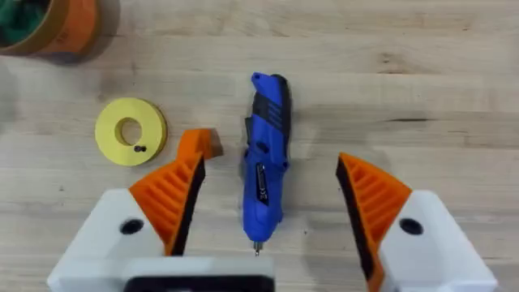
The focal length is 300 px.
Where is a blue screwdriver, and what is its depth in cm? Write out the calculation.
Position in the image: (268, 124)
Edges: (263, 243), (269, 76)
Apparent span = √((269 - 263)² + (243 - 76)²) = 167 px
Real span ≈ 19.8 cm
Distance from the camera = focal length · real span / apparent span = 300 · 19.8 / 167 = 35.6 cm
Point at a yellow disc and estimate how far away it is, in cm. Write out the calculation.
Position in the image: (125, 109)
Edges: (95, 132), (165, 132)
Apparent span = 165 - 95 = 70 px
Real span ≈ 9.2 cm
Distance from the camera = focal length · real span / apparent span = 300 · 9.2 / 70 = 39.4 cm
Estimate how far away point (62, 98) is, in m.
0.399
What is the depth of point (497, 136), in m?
0.371
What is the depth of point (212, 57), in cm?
38.7
